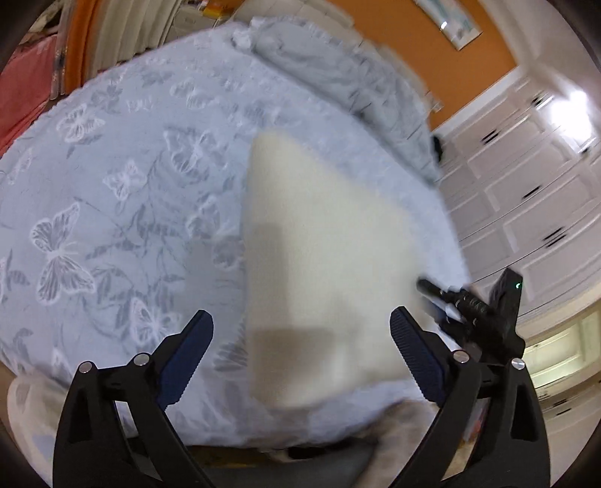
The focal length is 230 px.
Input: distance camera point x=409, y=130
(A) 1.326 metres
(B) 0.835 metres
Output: (A)
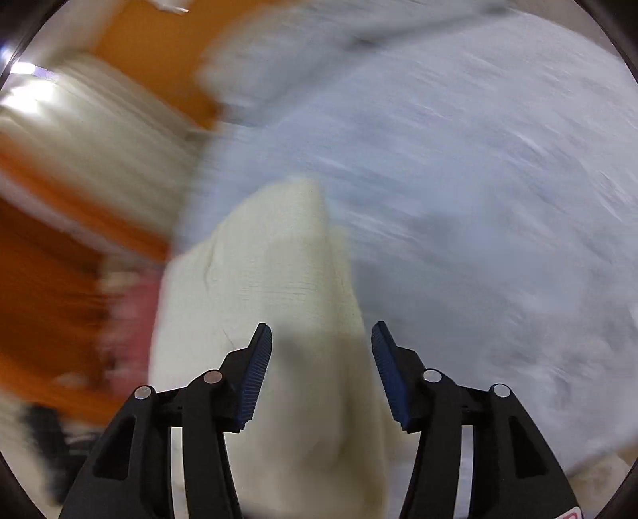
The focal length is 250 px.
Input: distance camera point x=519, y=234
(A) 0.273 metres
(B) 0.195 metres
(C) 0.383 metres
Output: (B)
